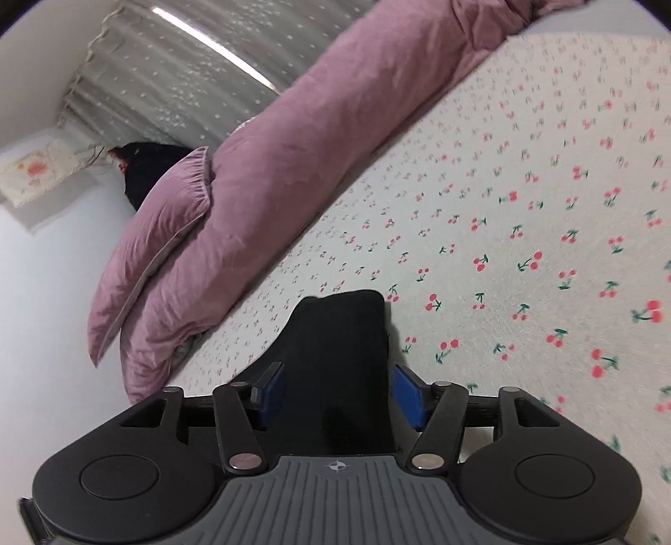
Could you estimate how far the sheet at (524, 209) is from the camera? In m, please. 0.194 m
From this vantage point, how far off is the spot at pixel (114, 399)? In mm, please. 1170 mm
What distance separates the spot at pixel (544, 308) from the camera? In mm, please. 147 mm
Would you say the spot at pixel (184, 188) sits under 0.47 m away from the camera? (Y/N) N
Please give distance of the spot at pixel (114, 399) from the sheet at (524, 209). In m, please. 1.685 m
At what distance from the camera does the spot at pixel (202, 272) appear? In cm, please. 57.0 cm
